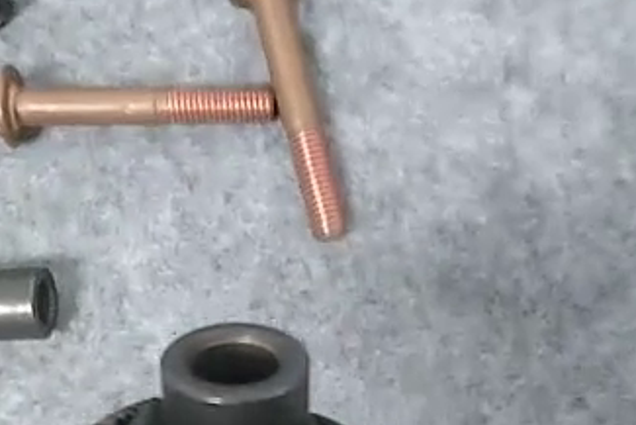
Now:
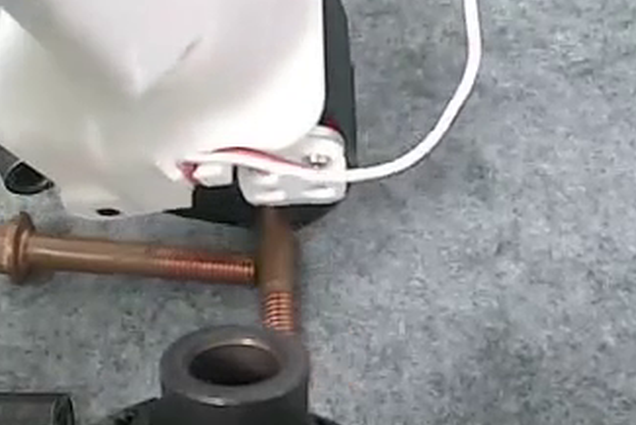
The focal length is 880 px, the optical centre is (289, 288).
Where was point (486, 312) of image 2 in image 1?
[492, 149]
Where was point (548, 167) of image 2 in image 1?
out of view
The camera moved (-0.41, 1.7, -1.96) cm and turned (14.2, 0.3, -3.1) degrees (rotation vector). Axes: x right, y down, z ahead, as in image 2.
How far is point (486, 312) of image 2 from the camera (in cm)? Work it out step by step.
Same point in image 1: (492, 149)
Lens distortion: small
With the camera's turn undone = (492, 149) rotated by (-14.2, -0.3, 3.1) degrees = (487, 379)
Disparity in y = 379 − 312 = 67 px
Pixels from centre = 379 − 288 = 91 px
Depth = (focal length × move down − pixels from centre × move ahead) ÷ disparity = (880 × 1.7 − 91 × (-1.96)) ÷ 67 = (1496 − (-178.36)) ÷ 67 = 1674.36 ÷ 67 = 25.0 cm
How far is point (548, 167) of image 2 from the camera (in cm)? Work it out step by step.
Same point in image 1: out of view, so can't triangulate
Estimated depth ≈ 26.1 cm
